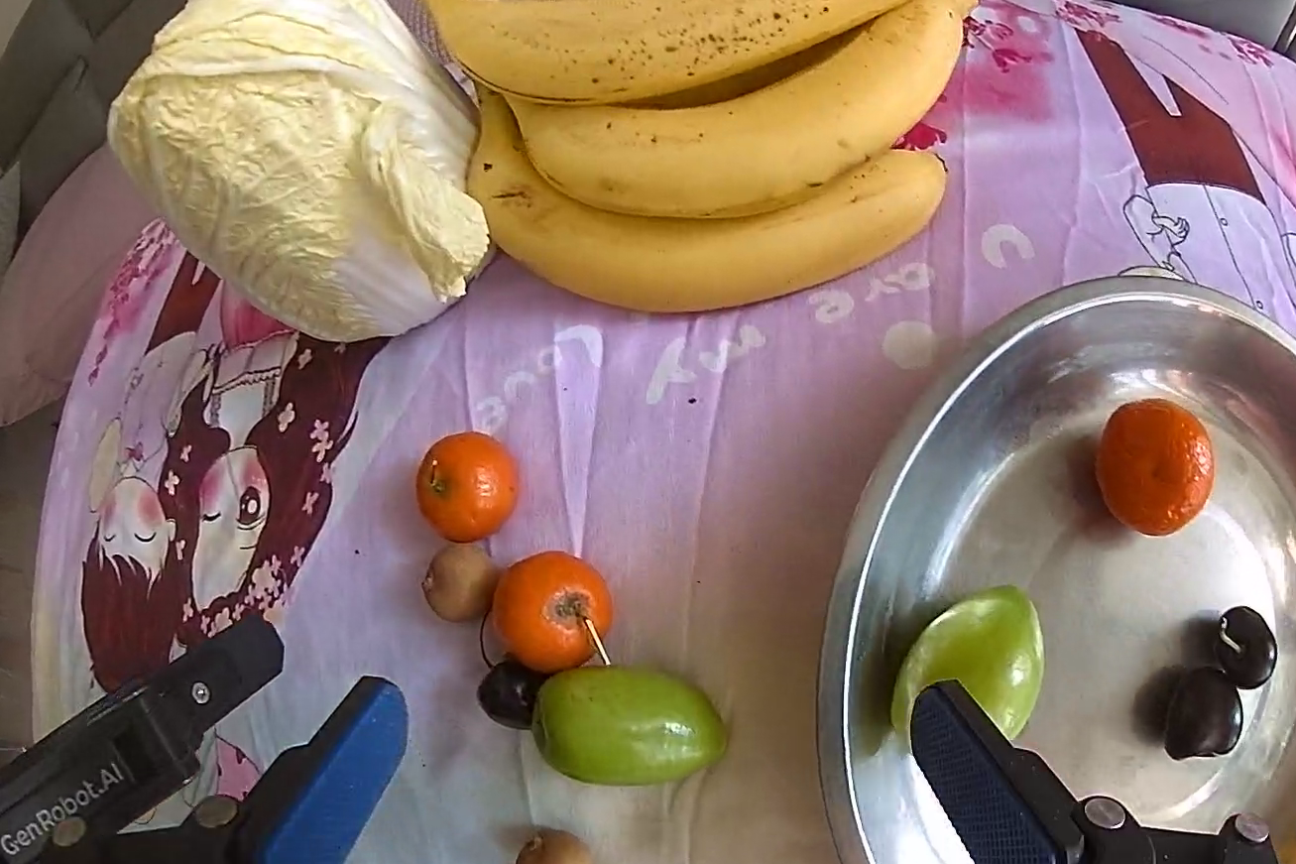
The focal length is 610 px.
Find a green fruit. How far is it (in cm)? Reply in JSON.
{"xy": [629, 724], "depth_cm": 16.0}
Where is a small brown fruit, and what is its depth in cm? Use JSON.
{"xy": [460, 580], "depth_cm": 19.3}
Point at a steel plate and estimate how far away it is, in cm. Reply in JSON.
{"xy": [882, 558], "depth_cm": 15.2}
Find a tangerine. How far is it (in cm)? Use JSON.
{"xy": [1154, 466], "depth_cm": 12.7}
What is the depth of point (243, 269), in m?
0.156
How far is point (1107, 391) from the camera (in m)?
0.157
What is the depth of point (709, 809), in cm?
17.5
